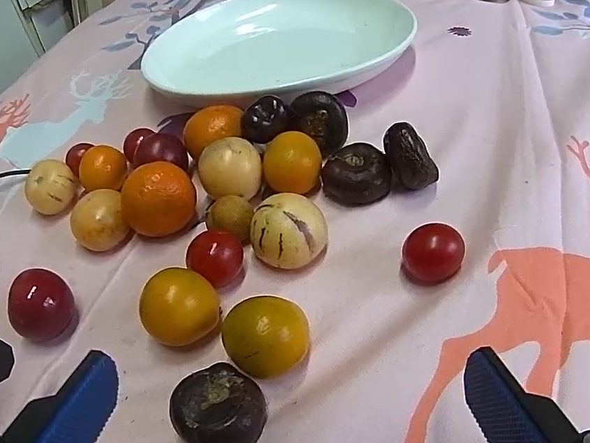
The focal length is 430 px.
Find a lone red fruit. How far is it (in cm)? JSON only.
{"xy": [432, 251], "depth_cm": 19.9}
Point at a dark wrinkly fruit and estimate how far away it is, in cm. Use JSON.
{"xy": [219, 409], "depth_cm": 16.2}
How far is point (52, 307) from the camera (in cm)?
20.4
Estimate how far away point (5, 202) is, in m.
0.311
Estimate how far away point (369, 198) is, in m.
0.247
